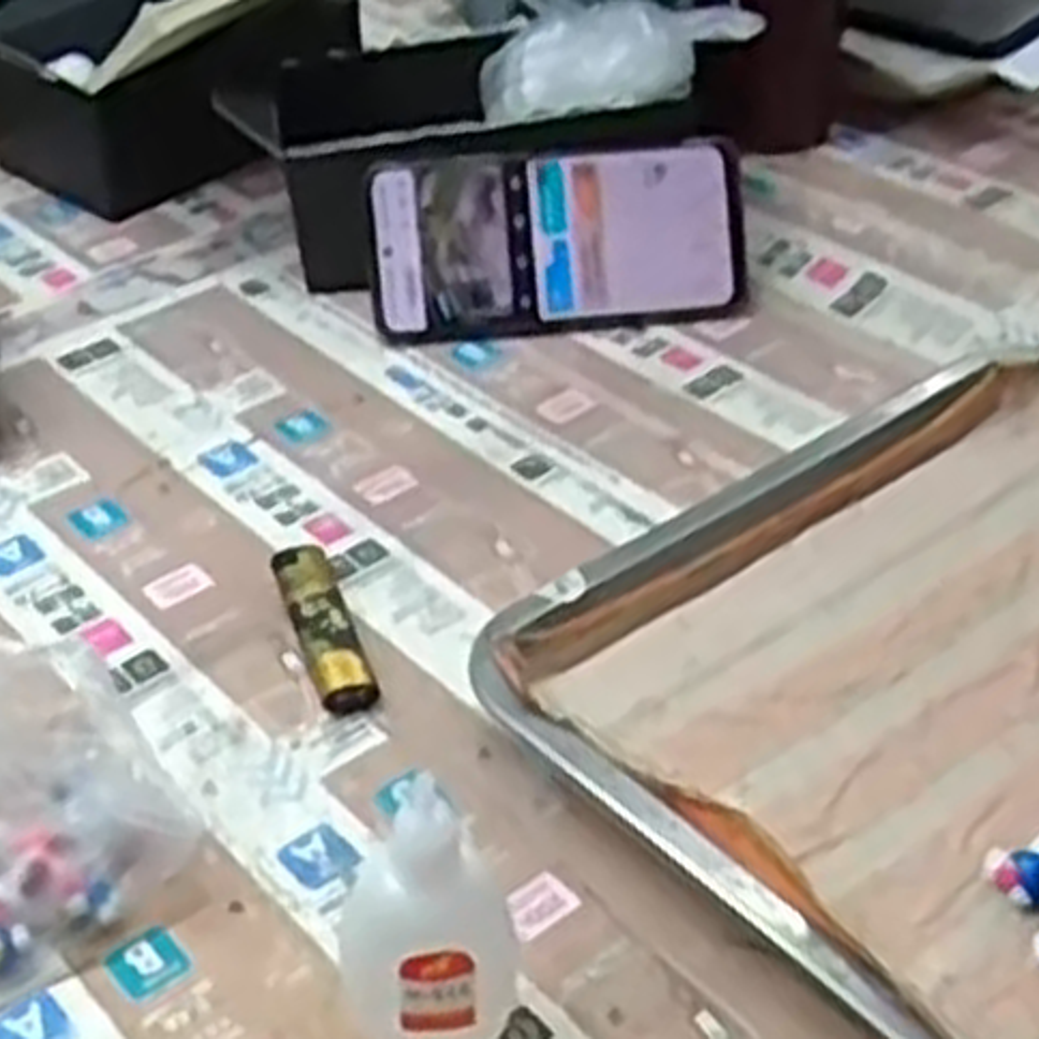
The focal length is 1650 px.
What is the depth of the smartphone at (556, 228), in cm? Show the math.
Edges: (370, 255), (744, 230)
Actual size across the view ≈ 16.7 cm
Size in pixels = √((744 − 370)² + (255 − 230)²) = 375 px
Depth = focal length × actual size / size in pixels = 1650 × 16.7 / 375 = 73.5 cm
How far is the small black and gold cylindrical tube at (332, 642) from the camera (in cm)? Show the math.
Edges: (292, 546), (356, 713)
Actual size across the view ≈ 6.2 cm
Size in pixels = √((356 − 292)² + (713 − 546)²) = 179 px
Depth = focal length × actual size / size in pixels = 1650 × 6.2 / 179 = 57.2 cm
